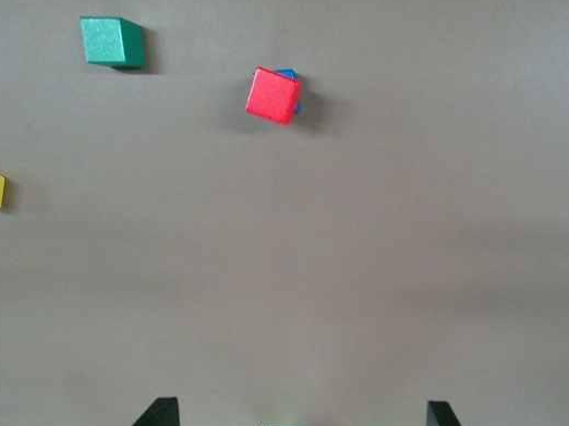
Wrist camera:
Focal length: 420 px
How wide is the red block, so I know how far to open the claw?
Somewhere near 5 centimetres.
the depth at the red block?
Around 47 centimetres.
